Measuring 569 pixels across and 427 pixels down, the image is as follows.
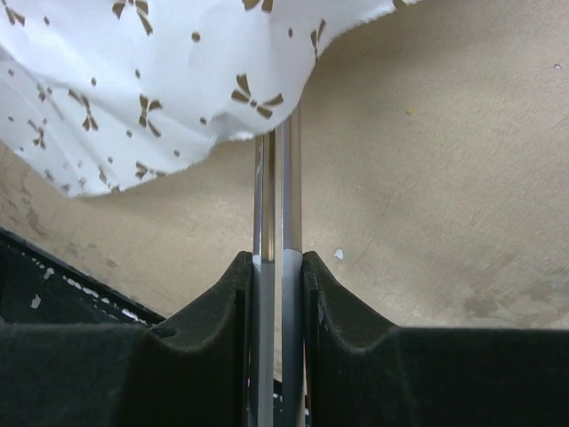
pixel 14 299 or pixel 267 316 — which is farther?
pixel 14 299

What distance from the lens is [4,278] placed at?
29.6cm

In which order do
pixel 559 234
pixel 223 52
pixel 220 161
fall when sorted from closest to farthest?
pixel 223 52
pixel 559 234
pixel 220 161

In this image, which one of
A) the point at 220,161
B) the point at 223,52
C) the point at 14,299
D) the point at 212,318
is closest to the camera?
the point at 212,318

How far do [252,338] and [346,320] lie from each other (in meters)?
0.047

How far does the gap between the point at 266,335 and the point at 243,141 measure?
13.5 centimetres

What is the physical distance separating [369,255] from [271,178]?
4.32 inches

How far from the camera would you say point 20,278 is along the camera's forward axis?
0.293 meters

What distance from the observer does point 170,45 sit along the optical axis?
0.370 feet

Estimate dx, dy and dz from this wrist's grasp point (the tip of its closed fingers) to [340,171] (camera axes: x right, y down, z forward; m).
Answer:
(0.033, -0.041, 0.064)

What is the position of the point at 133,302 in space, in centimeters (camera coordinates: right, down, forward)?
(-10.8, 6.3, 27.3)

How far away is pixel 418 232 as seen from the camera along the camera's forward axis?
0.207m

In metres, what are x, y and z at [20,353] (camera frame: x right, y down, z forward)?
(-0.023, 0.012, 0.033)

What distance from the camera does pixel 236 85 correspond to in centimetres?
11.4

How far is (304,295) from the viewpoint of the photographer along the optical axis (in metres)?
0.119

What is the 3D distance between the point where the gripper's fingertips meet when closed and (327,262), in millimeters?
81

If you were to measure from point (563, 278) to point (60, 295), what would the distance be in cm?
32.5

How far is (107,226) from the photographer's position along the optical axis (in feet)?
0.872

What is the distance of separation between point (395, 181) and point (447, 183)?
0.087ft

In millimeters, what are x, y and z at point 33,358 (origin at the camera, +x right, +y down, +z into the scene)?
(-22, 13, 32)

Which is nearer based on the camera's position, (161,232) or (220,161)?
(220,161)

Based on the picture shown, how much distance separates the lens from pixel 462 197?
0.650ft

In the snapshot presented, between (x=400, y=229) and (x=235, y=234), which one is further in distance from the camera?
(x=235, y=234)

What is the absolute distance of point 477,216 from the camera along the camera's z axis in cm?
19.8

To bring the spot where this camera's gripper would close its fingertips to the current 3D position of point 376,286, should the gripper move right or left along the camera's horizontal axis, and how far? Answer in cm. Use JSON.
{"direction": "right", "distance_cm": 5.5}

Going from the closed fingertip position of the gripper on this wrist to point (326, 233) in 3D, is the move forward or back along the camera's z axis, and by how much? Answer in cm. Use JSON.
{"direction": "forward", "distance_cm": 7.3}

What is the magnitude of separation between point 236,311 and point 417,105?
151 mm
